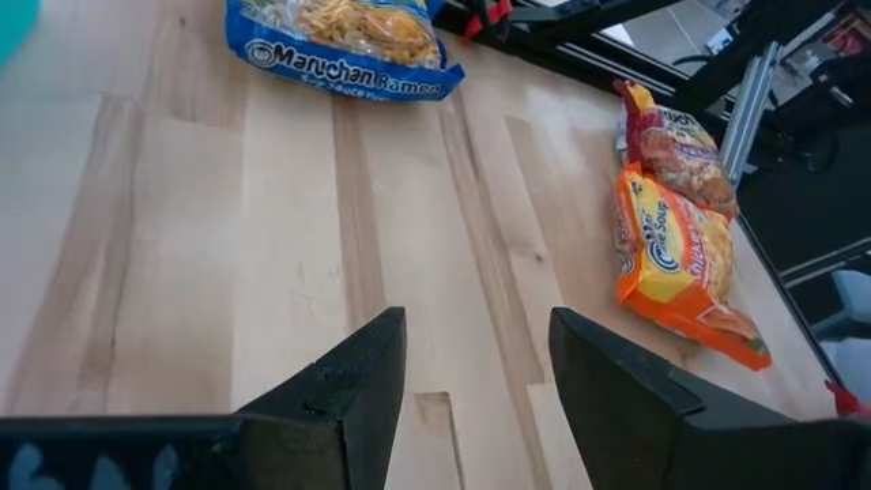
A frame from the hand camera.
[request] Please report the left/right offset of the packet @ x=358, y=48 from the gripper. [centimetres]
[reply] Maybe 5.2 centimeters left.
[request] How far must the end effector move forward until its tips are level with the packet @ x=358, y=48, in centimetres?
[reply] 15.1 centimeters more.
